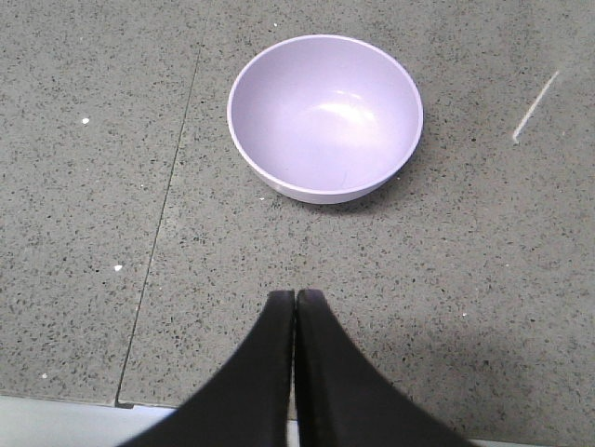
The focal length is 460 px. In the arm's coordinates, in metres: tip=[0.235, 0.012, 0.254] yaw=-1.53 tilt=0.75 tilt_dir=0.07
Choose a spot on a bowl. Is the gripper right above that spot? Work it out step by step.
Bowl: pixel (325, 117)
Where the gripper would land: (297, 365)
Offset right in the image ≈ 0.020 m
Offset up in the image ≈ 0.185 m
Image right, in the arm's axes = (cos(yaw), sin(yaw)) = (cos(-1.53), sin(-1.53)) = (0.041, -0.999)
Image up, in the arm's axes = (-sin(yaw), cos(yaw)) = (0.999, 0.041)
Move = offset right * image right + offset up * image up = 0.020 * (0.041, -0.999) + 0.185 * (0.999, 0.041) = (0.186, -0.012) m
New position = tip + move = (0.235, 0.012) + (0.186, -0.012) = (0.421, 0.000) m
Distance to move = sqrt(0.186^2 + (-0.012)^2) = 0.186 m
Lined up (within 0.02 m)? 0.186 >= 0.02, so no
